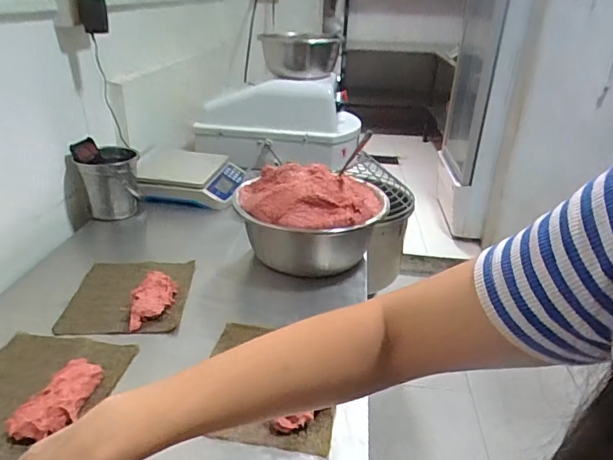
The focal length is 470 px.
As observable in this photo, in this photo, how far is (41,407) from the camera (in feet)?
1.780

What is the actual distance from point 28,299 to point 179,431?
0.567 meters

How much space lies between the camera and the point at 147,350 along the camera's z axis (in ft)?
2.179

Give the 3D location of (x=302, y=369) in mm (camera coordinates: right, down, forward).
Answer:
(-3, 100, 337)

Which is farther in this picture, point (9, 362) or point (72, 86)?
point (72, 86)

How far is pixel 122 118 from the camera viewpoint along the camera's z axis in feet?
4.127

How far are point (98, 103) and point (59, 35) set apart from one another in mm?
169

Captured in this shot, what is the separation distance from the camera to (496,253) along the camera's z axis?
0.291m

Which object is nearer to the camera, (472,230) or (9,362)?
(9,362)

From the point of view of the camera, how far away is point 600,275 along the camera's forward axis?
0.236 meters

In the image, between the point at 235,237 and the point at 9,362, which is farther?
the point at 235,237

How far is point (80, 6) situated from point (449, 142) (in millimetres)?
2282

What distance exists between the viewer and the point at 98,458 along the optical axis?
0.298m

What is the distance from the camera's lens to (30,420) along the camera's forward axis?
52.9 centimetres

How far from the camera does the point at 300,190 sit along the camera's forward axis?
809 millimetres

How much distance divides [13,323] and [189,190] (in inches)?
20.27

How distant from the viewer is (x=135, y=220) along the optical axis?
3.563 ft

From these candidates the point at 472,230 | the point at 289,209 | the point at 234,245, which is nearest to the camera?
the point at 289,209

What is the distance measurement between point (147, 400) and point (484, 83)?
2.123 meters

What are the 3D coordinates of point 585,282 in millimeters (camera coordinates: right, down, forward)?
(143, 27, 242)

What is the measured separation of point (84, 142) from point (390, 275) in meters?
1.085

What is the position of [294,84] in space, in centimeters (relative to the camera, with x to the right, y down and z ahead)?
(-3.7, -45.4, 147.5)

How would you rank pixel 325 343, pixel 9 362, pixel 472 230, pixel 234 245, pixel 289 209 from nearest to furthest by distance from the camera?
pixel 325 343 → pixel 9 362 → pixel 289 209 → pixel 234 245 → pixel 472 230
